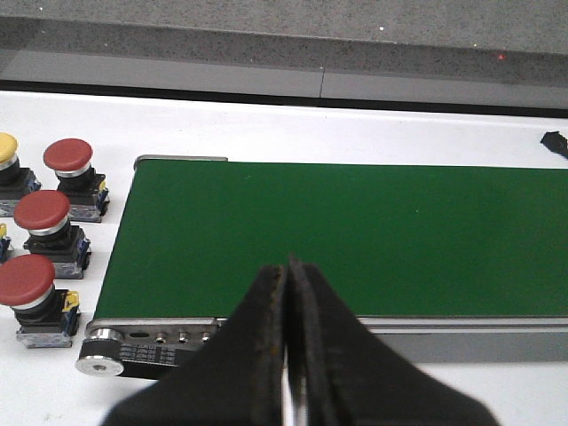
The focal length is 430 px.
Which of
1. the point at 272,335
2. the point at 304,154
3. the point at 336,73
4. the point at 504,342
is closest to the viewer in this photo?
the point at 272,335

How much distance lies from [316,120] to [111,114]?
0.810 feet

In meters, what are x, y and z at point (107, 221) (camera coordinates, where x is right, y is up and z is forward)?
(-0.166, -0.026, 0.409)

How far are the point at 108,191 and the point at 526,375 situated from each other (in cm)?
40.0

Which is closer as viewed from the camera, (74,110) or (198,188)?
(198,188)

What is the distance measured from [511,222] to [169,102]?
15.84 inches

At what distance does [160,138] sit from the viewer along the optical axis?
496 millimetres

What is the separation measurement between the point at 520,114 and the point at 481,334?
39.4 centimetres

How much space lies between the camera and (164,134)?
0.502 metres

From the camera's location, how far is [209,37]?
0.492m

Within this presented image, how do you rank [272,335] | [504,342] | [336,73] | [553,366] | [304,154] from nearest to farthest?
[272,335]
[504,342]
[553,366]
[304,154]
[336,73]

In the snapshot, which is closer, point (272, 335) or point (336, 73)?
point (272, 335)

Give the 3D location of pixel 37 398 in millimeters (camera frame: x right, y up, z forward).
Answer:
(-169, -140, 300)

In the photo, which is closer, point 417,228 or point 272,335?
point 272,335

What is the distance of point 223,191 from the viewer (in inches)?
13.96

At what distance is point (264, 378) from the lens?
0.203 ft

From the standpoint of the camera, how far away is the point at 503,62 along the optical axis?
522 millimetres

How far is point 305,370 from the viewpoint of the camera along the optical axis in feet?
0.264

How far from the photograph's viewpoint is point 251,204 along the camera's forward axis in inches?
13.67

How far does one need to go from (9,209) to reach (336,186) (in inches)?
11.55

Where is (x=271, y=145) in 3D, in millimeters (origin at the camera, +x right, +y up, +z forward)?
(-16, 55, 504)

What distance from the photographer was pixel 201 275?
298 millimetres

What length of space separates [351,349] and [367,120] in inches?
19.93
